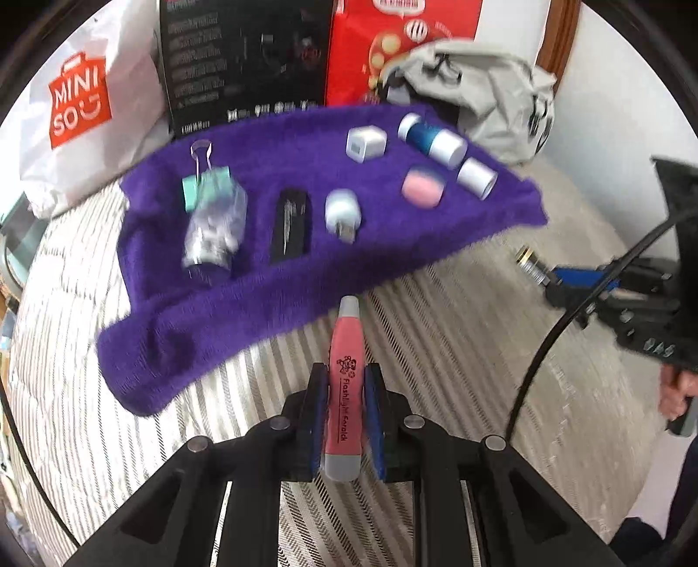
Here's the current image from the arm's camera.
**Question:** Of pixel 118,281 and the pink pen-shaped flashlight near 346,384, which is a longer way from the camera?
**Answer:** pixel 118,281

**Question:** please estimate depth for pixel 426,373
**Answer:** approx. 13.9 centimeters

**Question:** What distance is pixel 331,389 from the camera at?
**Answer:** approx. 11.2 centimeters

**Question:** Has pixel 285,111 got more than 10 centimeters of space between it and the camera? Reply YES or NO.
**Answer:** YES

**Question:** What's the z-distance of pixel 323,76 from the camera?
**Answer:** approx. 26.3 centimeters

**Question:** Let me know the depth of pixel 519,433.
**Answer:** approx. 12.1 centimeters

